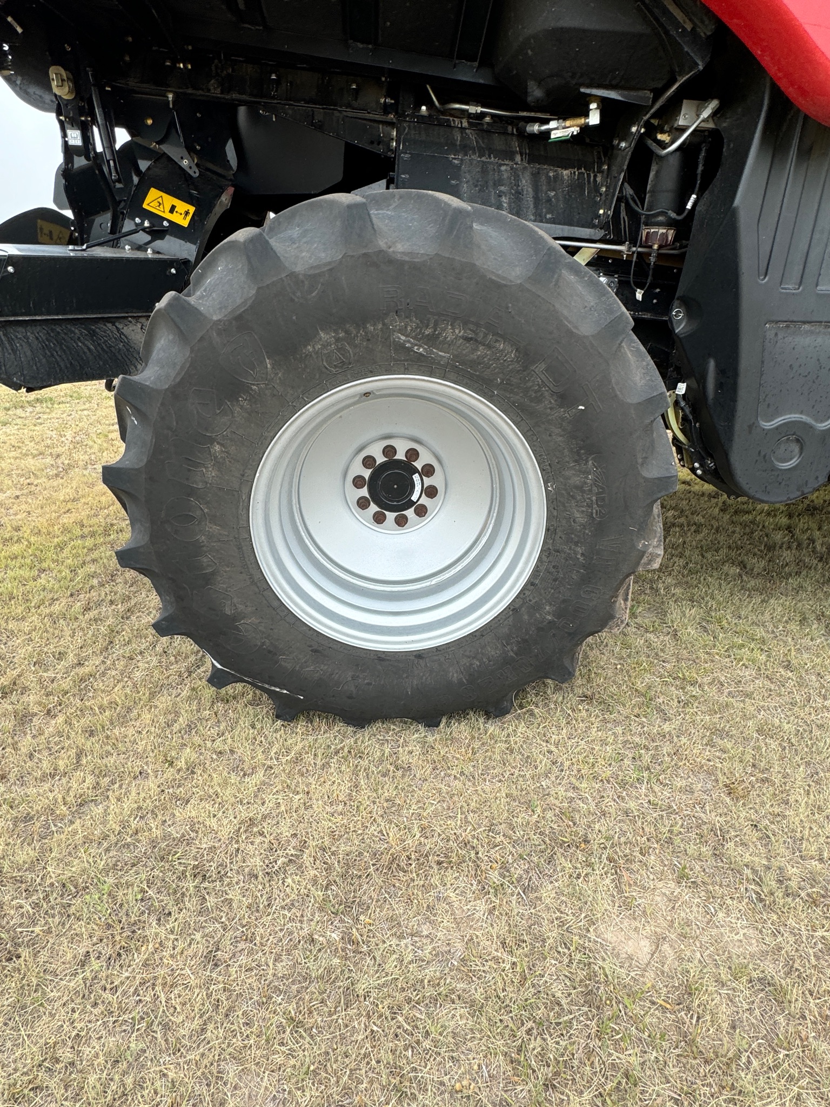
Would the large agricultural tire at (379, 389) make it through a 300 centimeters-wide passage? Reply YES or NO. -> YES.
